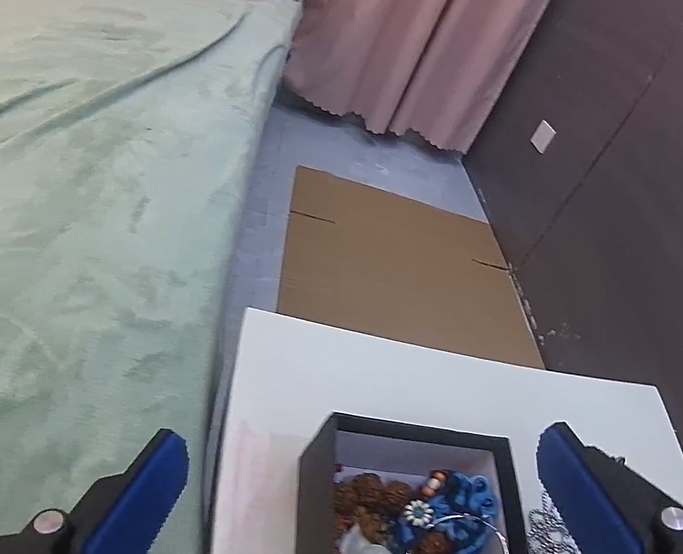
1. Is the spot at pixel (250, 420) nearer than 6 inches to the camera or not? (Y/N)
N
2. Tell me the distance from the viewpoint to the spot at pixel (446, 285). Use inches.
It's about 45.5 inches away.
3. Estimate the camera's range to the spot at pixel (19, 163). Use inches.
It's about 12.8 inches away.
